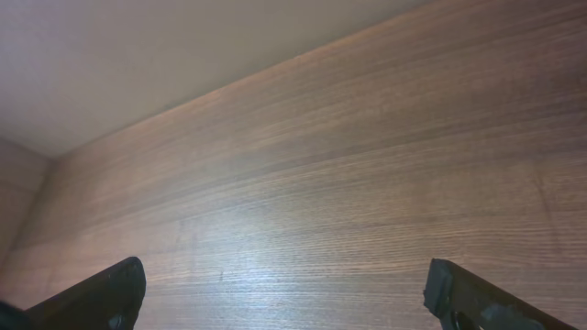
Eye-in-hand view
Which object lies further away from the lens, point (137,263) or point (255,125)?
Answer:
Point (255,125), it's more distant.
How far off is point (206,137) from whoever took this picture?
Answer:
Roughly 22.6 inches from the viewpoint.
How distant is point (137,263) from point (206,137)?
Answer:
19.8 inches or so.
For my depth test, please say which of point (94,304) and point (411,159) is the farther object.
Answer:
It's point (411,159).
